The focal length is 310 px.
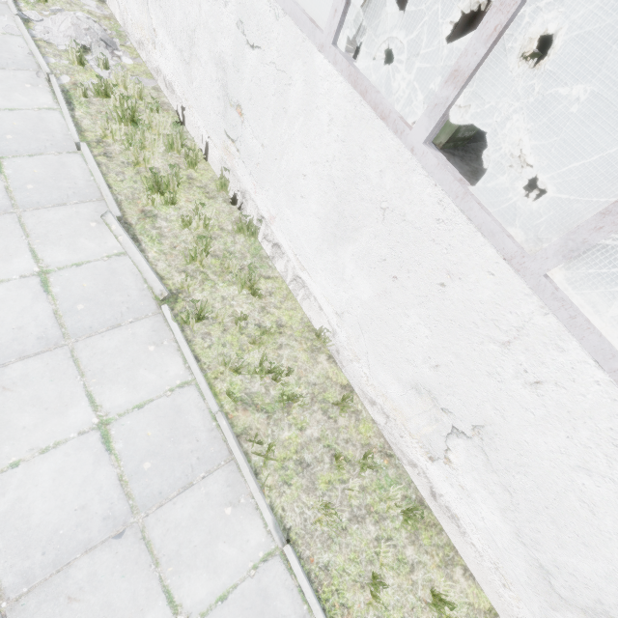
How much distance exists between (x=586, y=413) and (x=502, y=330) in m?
0.75

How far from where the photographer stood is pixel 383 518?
369 centimetres

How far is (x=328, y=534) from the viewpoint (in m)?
3.41

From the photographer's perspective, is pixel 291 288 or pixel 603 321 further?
pixel 603 321

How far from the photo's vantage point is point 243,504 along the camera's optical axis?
328cm

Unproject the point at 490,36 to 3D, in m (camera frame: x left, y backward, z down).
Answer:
(-1.10, -1.88, -1.66)

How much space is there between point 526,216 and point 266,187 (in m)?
7.89

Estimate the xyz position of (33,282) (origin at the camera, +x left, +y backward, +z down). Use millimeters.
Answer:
(3229, -3619, -311)

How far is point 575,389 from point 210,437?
3.36 m

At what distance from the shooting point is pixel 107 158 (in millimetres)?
4820

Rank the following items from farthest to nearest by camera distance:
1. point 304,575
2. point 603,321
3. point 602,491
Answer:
point 603,321 > point 304,575 > point 602,491

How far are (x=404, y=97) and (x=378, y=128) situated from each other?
8119 millimetres

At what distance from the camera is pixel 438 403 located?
10.5 ft

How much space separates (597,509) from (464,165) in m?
8.82

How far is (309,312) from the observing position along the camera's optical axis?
459 cm

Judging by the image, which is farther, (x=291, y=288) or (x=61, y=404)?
(x=291, y=288)

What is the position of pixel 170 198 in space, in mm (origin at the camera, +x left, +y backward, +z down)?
(2104, -4691, -1679)

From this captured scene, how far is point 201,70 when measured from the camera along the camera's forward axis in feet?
15.1

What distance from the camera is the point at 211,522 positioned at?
312 centimetres

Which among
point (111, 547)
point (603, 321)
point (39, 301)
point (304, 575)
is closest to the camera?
point (111, 547)

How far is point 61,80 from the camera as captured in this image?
207 inches

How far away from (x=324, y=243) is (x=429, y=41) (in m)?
7.92

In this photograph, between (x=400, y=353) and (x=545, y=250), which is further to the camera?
(x=400, y=353)
